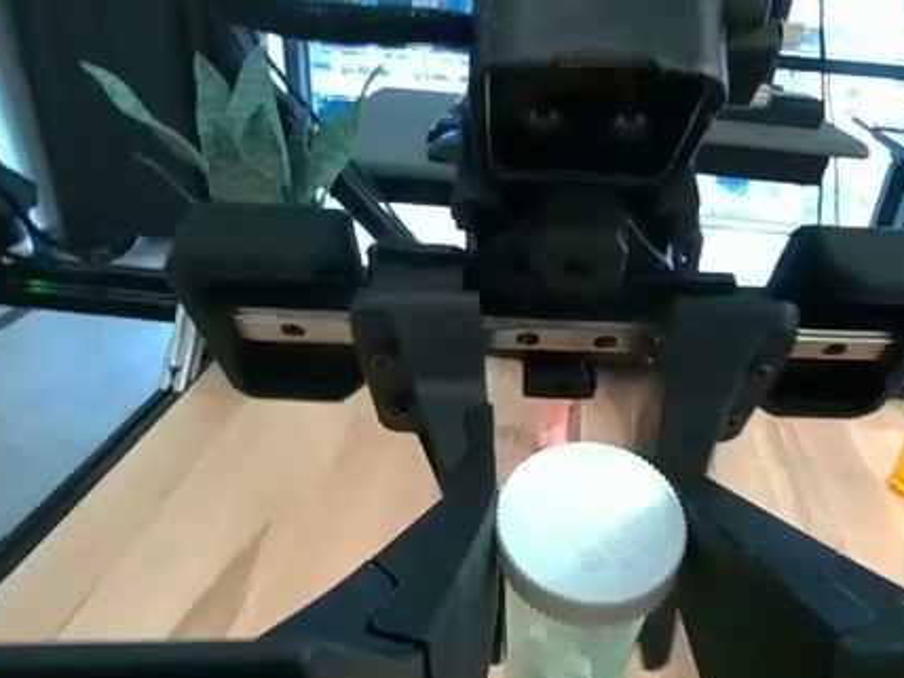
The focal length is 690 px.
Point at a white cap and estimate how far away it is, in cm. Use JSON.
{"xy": [590, 524], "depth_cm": 9.4}
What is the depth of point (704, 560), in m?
0.088
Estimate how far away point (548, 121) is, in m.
0.137
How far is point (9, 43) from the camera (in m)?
2.296
